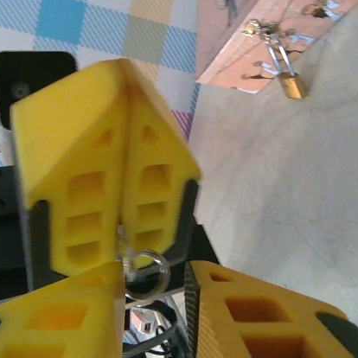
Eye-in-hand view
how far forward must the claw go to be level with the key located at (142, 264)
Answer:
17 millimeters
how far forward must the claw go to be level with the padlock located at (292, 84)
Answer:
277 millimeters
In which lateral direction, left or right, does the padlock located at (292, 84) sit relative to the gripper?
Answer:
Right
